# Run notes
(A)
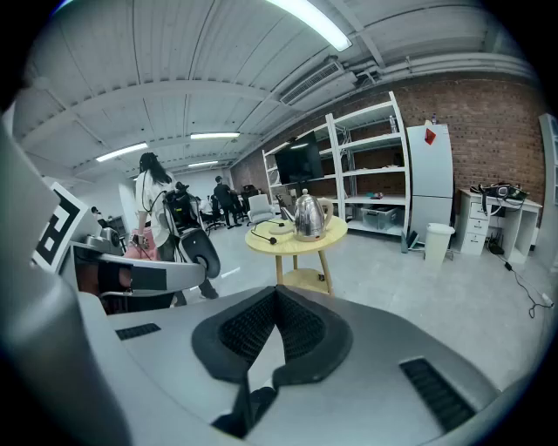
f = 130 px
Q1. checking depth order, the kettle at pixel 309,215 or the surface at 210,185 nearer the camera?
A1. the kettle at pixel 309,215

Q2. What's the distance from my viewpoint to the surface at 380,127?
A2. 1.56 metres

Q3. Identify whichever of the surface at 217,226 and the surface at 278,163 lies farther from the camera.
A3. the surface at 217,226

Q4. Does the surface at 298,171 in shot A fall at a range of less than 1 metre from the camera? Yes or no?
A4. no

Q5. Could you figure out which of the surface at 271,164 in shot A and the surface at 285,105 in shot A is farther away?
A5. the surface at 271,164 in shot A

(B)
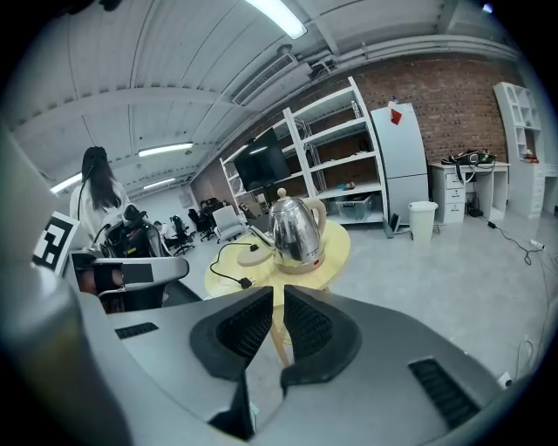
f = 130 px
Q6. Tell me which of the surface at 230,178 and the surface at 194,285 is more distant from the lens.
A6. the surface at 230,178

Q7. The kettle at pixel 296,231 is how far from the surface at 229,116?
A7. 3.48 metres

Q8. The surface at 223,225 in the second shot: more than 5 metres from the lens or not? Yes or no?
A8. no

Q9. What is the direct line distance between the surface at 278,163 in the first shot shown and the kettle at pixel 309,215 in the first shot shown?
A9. 2.46 metres

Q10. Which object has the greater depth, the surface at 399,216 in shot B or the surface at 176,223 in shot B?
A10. the surface at 176,223 in shot B

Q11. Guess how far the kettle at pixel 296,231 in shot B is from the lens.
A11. 0.32 metres

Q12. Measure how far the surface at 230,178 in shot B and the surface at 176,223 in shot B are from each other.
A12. 2.41 metres

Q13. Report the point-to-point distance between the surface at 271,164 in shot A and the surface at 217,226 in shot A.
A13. 2.74 metres

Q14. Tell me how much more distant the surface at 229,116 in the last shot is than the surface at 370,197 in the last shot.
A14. 0.96 metres

